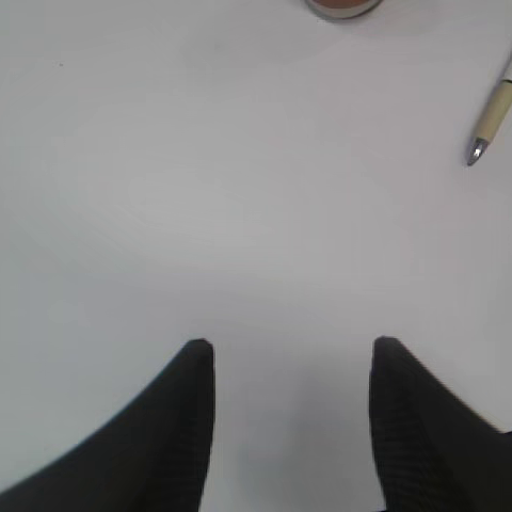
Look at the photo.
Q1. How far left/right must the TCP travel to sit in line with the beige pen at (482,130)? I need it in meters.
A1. right: 0.114 meters

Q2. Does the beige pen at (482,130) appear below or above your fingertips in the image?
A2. above

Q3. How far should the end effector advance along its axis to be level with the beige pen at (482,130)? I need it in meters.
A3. around 0.214 meters

